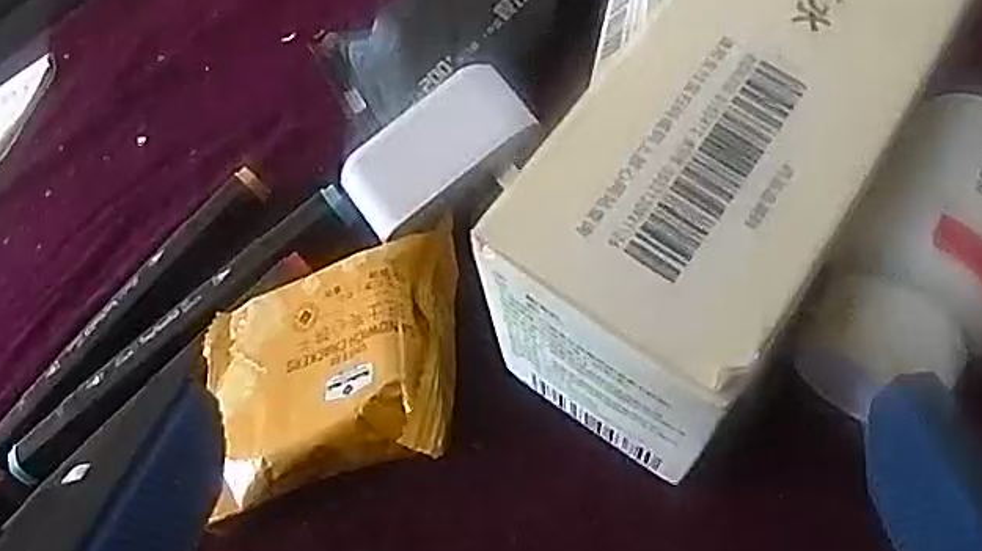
(1) Cutting the photo along a vertical line between the dark pouch and the yellow sachet located at (x=338, y=361), which half, right or left, would the yellow sachet located at (x=338, y=361) end up in?
A) left B) right
Solution: A
(2) Suppose the white pill bottle located at (x=935, y=236) stays put and the white charger gets nudged toward it. Seen from the camera, does the white charger slide right or left?
A) left B) right
Solution: B
(3) If something struck the white pill bottle located at (x=935, y=236) on its right as seen in the photo, would the white pill bottle located at (x=935, y=236) move toward the edge or the middle of the frame?
A) the middle B) the edge
Solution: A
(4) If the dark pouch were nudged slightly to the left in the image, would the gap between it and the yellow sachet located at (x=338, y=361) in the photo shrink?
A) yes B) no
Solution: A
(5) A rope from the camera is just long enough to reach the white pill bottle located at (x=935, y=236). Would it reach the dark pouch too?
A) yes B) no
Solution: B
